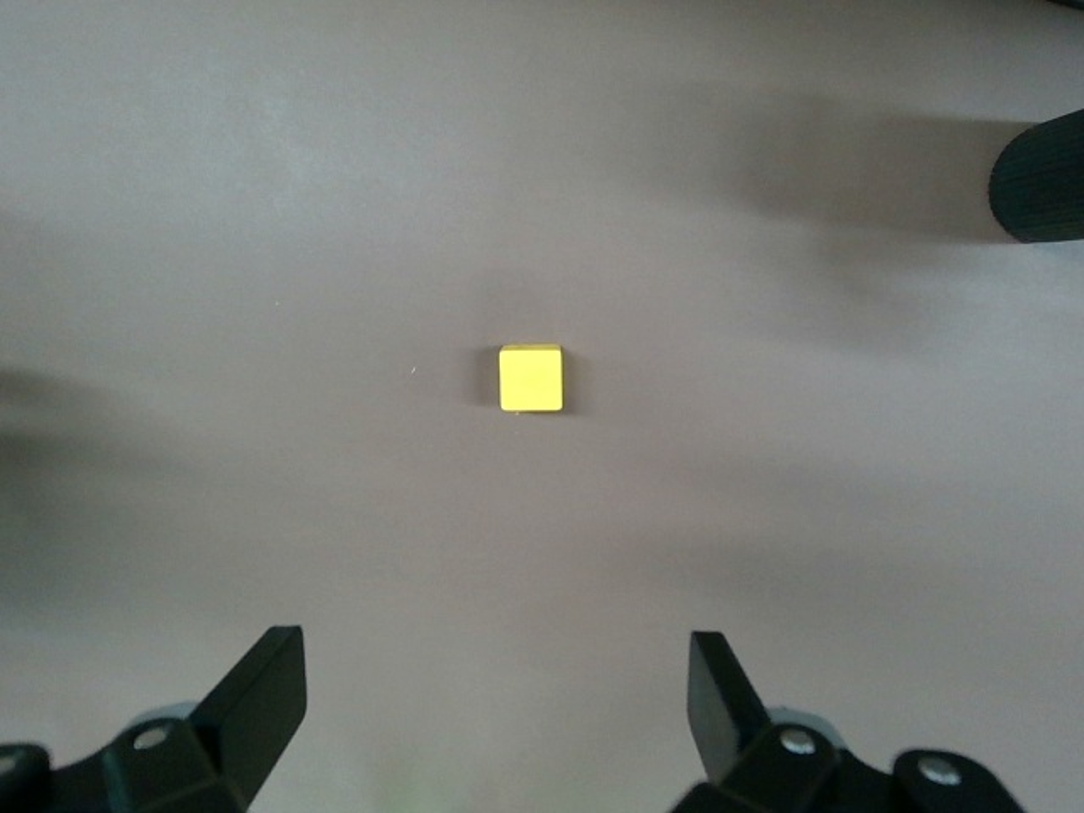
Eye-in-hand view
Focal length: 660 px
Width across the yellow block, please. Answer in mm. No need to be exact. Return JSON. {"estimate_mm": 49}
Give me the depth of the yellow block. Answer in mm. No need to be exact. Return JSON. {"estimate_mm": 527}
